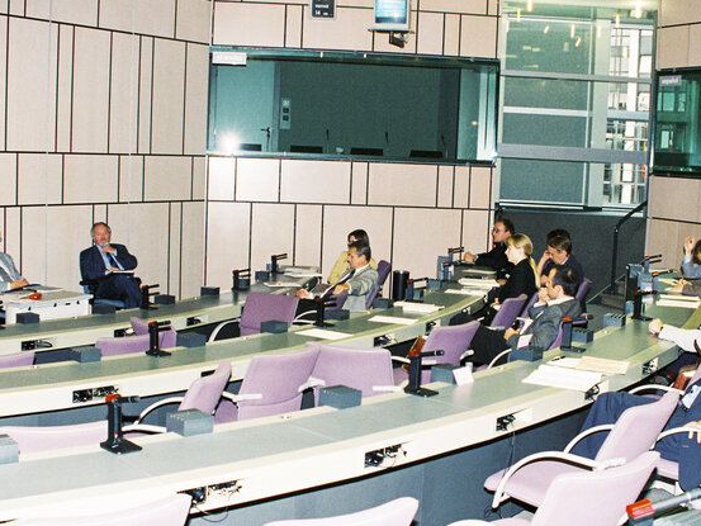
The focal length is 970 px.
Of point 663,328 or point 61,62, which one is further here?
point 61,62

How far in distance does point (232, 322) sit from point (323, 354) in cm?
344

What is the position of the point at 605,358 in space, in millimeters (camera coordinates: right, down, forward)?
(1436, 536, 5497)

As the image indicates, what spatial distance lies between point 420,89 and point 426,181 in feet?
4.11

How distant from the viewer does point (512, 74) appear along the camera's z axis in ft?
44.7

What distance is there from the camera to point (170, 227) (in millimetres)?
11522

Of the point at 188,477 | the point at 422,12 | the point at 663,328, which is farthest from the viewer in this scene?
the point at 422,12

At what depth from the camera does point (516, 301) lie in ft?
25.9

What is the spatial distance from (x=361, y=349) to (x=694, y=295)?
4495 millimetres

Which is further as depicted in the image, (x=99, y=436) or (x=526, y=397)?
(x=526, y=397)

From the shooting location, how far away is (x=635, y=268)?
1006cm

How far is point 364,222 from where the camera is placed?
12502mm

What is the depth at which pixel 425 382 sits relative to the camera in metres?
6.17

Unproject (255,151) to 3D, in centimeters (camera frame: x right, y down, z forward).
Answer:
(-119, -139, 1219)

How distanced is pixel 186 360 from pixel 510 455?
1.74 metres

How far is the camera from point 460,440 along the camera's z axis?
3.98 metres

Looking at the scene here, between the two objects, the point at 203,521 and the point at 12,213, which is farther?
the point at 12,213

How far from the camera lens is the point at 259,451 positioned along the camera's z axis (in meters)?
3.43

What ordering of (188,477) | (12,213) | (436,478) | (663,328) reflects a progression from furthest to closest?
(12,213) → (663,328) → (436,478) → (188,477)

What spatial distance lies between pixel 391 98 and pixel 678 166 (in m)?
3.92

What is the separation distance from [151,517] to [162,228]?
29.9 feet

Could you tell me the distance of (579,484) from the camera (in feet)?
9.63

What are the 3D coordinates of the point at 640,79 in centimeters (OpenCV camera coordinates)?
(403, -255, 1363)
